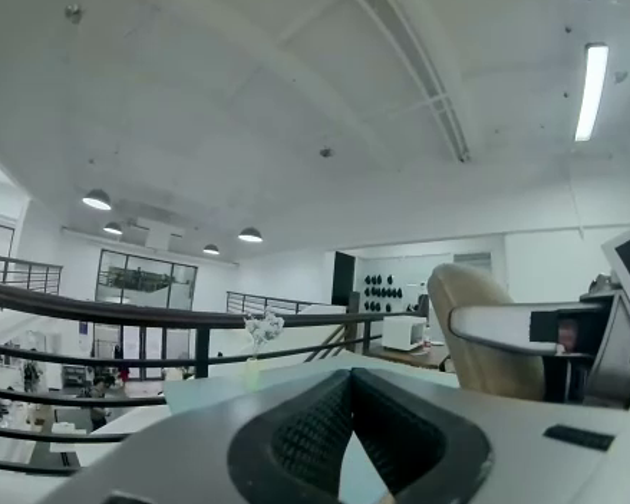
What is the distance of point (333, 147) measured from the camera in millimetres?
3312

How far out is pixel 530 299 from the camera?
2.00m

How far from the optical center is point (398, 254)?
492.5 centimetres

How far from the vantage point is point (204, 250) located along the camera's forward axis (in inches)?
248.01

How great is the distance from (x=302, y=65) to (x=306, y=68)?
5.8cm

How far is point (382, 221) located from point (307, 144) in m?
1.79

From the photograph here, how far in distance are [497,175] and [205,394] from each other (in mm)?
3768

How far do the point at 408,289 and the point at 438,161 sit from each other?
2944 mm

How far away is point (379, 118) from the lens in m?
2.58

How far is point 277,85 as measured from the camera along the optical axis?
2307mm

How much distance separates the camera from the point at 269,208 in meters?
5.62

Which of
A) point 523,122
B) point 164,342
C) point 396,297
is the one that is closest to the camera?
point 523,122

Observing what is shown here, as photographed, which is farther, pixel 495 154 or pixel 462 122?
pixel 495 154

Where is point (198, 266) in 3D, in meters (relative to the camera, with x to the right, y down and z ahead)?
(-3.674, 0.435, 6.546)

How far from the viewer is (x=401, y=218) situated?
333.2 cm

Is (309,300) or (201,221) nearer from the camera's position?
(309,300)

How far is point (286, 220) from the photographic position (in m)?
5.33

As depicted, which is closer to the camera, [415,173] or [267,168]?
[415,173]

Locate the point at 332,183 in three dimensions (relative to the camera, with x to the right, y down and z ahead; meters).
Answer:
(0.336, -1.416, 4.325)

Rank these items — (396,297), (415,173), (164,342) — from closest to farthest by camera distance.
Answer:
(415,173) < (396,297) < (164,342)

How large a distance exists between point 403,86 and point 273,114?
1.75 meters

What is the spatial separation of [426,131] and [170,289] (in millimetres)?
7676

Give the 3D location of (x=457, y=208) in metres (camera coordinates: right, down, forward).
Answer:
(2.042, -0.645, 2.714)
